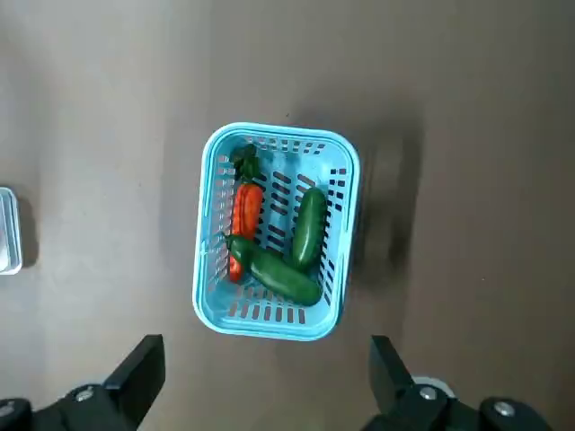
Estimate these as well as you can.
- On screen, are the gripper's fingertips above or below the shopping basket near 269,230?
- Below.
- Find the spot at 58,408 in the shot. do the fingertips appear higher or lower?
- Higher.
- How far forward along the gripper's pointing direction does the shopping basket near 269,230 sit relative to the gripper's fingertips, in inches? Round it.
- Roughly 17 inches.
